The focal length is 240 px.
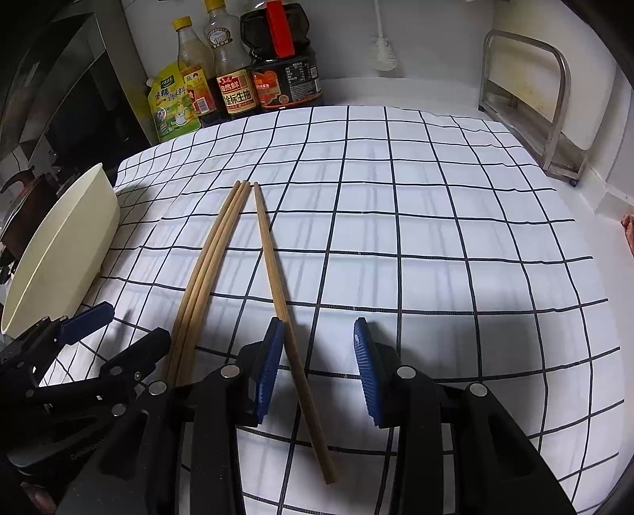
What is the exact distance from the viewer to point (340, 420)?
103 mm

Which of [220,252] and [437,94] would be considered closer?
[220,252]

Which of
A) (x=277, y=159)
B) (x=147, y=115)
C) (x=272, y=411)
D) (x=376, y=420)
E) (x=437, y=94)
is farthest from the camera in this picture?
(x=147, y=115)

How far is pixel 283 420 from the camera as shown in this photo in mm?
106

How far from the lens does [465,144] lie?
0.684ft

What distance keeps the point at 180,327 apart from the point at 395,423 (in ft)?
0.461

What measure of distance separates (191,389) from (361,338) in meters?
0.074

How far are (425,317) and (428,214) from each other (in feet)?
0.271

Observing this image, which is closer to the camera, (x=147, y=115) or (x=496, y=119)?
(x=496, y=119)

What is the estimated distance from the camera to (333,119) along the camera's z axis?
25.8 centimetres

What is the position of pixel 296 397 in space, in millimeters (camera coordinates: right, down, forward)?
(-11, 65, 113)

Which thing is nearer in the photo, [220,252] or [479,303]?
[479,303]

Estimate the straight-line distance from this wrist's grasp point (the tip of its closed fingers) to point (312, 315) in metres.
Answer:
0.015

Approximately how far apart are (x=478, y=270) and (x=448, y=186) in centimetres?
8.6

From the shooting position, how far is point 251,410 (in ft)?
0.212

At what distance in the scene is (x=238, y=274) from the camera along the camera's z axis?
16.3cm

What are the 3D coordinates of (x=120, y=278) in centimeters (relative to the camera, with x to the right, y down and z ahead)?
(-19.7, 0.8, 18.5)

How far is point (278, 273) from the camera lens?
158mm

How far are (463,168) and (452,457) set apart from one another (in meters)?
0.232

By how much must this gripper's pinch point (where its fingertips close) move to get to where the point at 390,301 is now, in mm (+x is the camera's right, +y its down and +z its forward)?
(40, -19, 6)

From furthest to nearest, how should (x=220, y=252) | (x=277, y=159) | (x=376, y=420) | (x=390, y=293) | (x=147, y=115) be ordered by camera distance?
(x=147, y=115) > (x=277, y=159) > (x=220, y=252) > (x=390, y=293) > (x=376, y=420)

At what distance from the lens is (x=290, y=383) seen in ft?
0.385

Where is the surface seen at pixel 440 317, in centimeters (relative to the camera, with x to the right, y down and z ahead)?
(6.9, 2.7, 12.4)

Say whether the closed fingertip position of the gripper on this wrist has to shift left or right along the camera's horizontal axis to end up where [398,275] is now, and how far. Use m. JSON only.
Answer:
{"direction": "right", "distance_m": 0.048}

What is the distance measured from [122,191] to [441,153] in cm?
48.0

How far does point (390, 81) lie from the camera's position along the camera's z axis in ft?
1.012

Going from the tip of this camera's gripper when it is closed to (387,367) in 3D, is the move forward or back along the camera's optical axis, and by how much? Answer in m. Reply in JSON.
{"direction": "back", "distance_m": 0.045}
